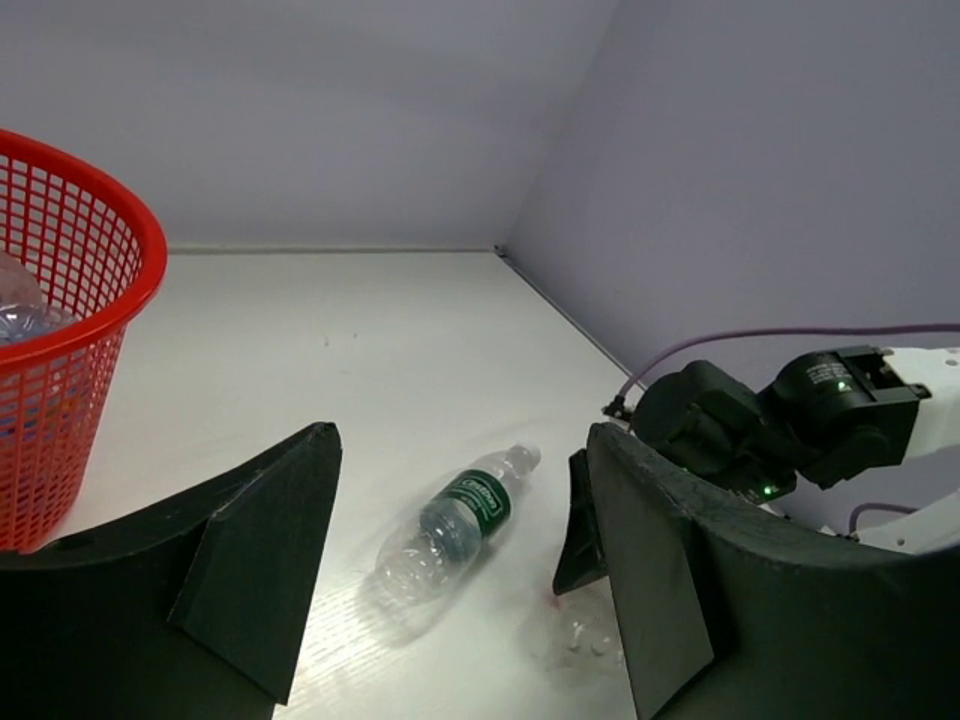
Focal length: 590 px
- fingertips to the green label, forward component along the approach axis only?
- 0.161 meters in the pointing direction.
